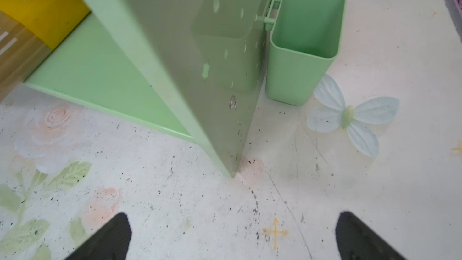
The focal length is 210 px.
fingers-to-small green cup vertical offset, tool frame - Up 4.6 cm
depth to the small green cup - 26.2 cm
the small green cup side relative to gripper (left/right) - Right
